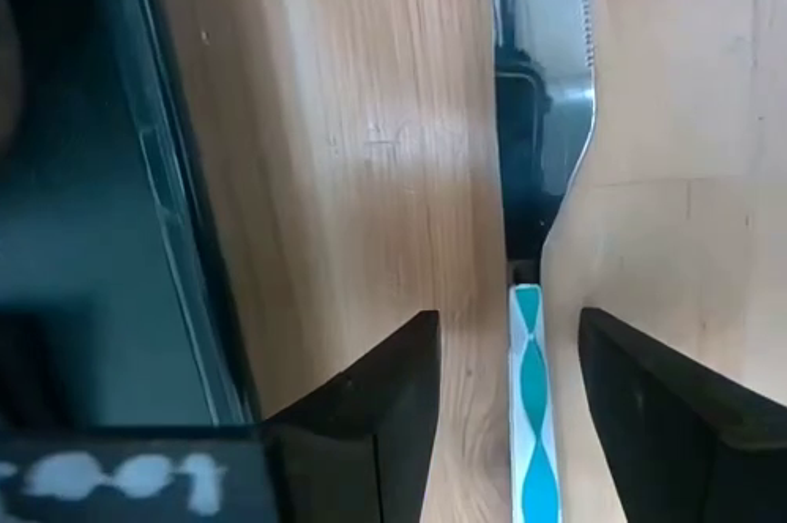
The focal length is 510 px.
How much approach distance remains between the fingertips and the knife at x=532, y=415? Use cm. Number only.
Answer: 0.5
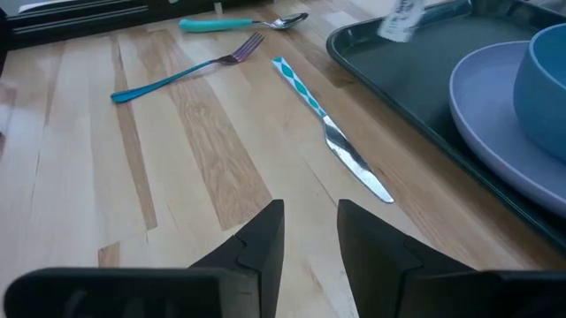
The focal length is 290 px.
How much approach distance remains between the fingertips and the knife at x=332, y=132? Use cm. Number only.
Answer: 17.6
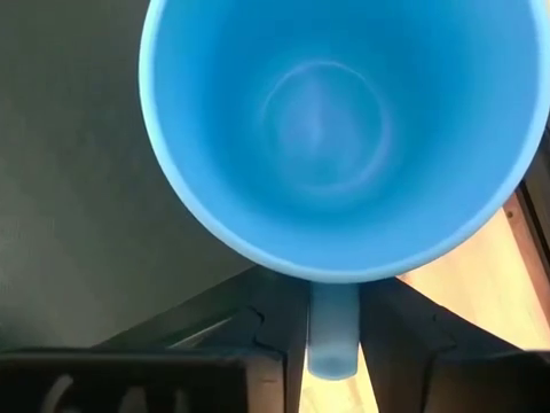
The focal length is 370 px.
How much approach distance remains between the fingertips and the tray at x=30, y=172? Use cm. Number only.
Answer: 7.2
